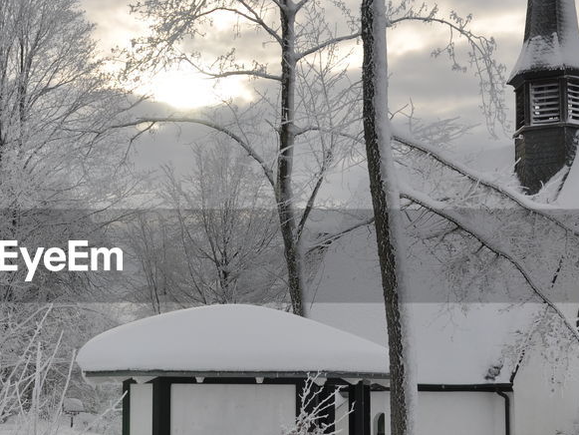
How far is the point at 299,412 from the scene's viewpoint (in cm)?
1113

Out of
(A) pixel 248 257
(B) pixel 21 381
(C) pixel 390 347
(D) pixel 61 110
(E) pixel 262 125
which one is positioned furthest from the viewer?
(A) pixel 248 257

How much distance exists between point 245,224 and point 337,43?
36.1 feet

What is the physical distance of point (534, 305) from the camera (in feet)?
71.1

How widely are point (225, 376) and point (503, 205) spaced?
12.7 ft

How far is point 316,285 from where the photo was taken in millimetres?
22659

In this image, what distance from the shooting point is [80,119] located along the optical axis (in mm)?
21881

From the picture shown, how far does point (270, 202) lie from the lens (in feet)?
88.2

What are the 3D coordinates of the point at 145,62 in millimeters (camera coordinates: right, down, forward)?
(-2422, -2623, 15998)

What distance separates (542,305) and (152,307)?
59.0 ft

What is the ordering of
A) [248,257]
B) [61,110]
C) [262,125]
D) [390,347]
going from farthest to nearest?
[248,257]
[61,110]
[262,125]
[390,347]

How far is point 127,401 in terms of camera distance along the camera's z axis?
39.1 ft

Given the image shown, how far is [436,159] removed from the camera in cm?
1078

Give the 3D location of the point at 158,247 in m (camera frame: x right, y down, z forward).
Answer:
(-3.97, 0.92, 28.76)

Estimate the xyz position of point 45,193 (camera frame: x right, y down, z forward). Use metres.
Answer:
(-5.61, -0.58, 21.46)

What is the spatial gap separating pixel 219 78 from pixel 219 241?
1103cm

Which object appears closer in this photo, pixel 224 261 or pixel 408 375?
pixel 408 375

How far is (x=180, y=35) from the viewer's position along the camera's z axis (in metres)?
15.9

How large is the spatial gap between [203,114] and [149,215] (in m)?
11.6

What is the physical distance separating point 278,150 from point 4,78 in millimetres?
7789

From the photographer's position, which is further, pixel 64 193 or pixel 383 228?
pixel 64 193

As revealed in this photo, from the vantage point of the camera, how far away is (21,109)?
2167cm

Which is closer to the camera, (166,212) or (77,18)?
(77,18)
